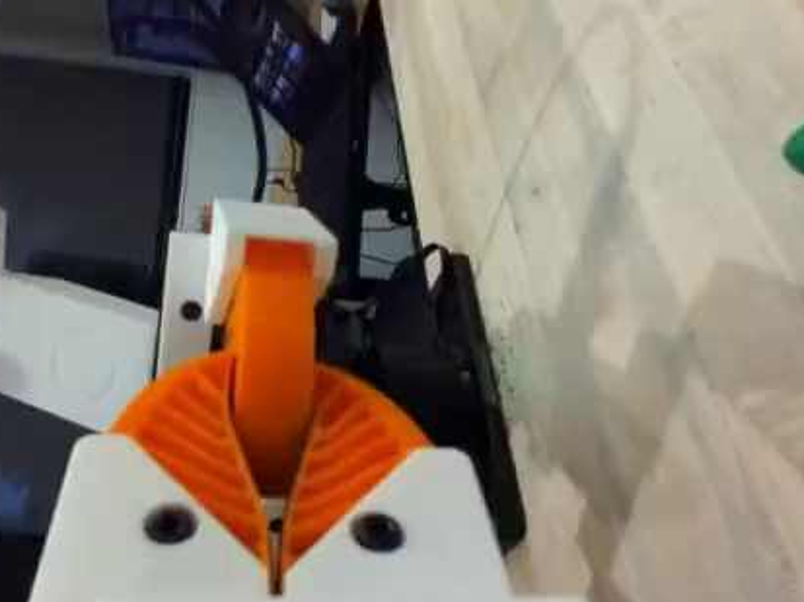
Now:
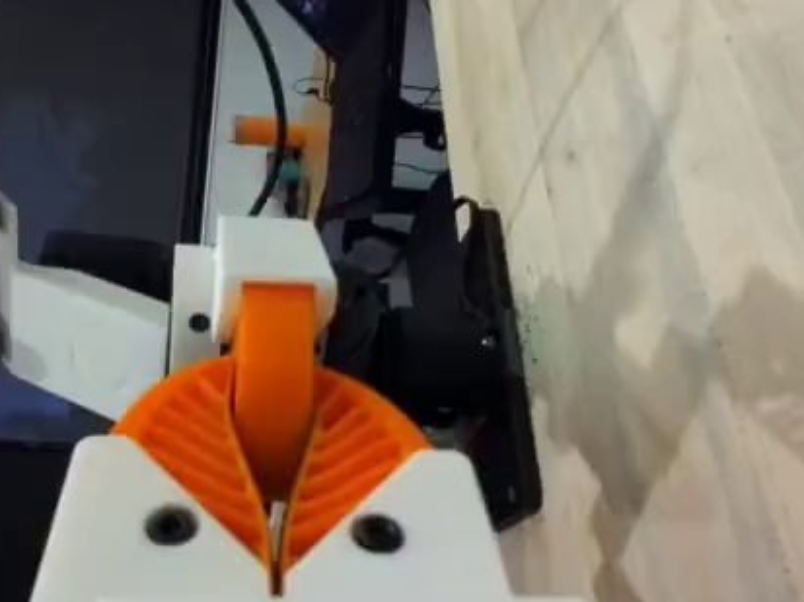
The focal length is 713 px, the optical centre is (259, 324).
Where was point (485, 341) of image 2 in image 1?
[462, 374]
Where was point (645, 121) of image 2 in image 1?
[605, 146]
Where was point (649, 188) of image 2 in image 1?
[613, 206]
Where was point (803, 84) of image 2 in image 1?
[749, 89]
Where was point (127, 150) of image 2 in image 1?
[95, 239]
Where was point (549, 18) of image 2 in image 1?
[509, 74]
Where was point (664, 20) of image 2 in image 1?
[617, 57]
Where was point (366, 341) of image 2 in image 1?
[348, 361]
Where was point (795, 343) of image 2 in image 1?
[765, 321]
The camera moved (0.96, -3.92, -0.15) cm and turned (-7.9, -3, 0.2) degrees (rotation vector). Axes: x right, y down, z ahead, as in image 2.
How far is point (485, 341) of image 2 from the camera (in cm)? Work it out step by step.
Match in image 1: (462, 374)
Lens distortion: small
With the camera's turn undone = (462, 374) rotated by (7.9, 3, -0.2) degrees = (503, 275)
Shift in y = 275 − 341 = -66 px
Pixels from centre = 275 − 324 = -49 px
Depth = (focal length × move down − pixels from centre × move ahead) ÷ shift = (713 × (-3.92) − (-49) × (-0.15)) ÷ (-66) = (-2794.96 − 7.35) ÷ (-66) = -2802.31 ÷ (-66) = 42.5 cm
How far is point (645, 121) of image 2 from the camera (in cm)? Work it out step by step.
Match in image 1: (605, 146)
Lens distortion: small
With the camera's turn undone = (605, 146) rotated by (7.9, 3, -0.2) degrees = (669, 29)
Shift in y = 29 − 121 = -92 px
Pixels from centre = 29 − 324 = -295 px
Depth = (focal length × move down − pixels from centre × move ahead) ÷ shift = (713 × (-3.92) − (-295) × (-0.15)) ÷ (-92) = (-2794.96 − 44.25) ÷ (-92) = -2839.21 ÷ (-92) = 30.9 cm
